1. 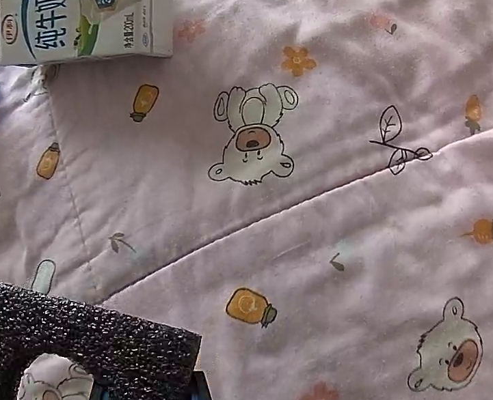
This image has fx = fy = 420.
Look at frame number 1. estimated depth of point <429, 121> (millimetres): 197
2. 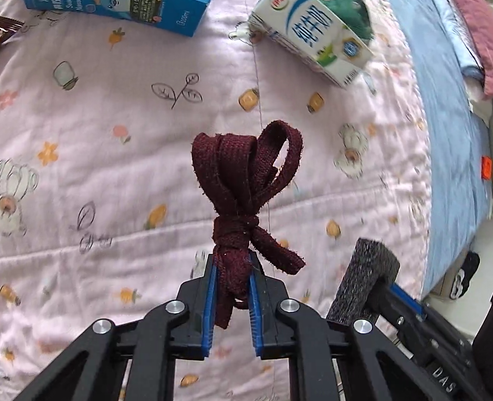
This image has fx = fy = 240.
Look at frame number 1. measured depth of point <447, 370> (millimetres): 162
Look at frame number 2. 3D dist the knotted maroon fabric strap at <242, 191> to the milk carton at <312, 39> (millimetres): 158
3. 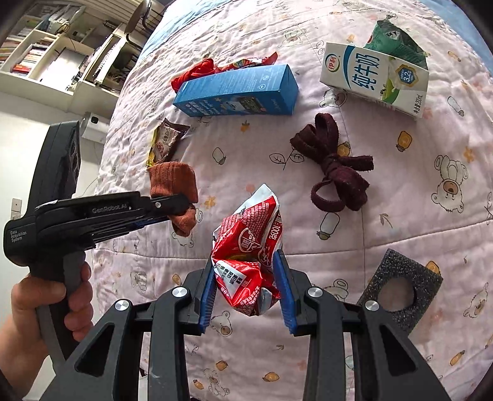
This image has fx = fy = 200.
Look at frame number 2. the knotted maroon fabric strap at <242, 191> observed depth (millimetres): 110
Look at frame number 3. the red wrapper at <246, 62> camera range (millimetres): 234
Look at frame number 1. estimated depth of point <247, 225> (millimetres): 200
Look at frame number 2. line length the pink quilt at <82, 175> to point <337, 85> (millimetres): 228
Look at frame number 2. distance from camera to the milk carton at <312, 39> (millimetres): 167
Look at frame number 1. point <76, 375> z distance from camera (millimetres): 196
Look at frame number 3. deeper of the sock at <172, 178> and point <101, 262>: point <101, 262>
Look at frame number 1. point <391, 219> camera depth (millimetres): 186
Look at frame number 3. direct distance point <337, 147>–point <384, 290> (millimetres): 144
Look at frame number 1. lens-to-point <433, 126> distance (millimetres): 196
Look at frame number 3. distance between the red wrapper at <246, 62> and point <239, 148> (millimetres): 137
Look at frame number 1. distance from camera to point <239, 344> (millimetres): 185
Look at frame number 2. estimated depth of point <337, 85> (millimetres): 196
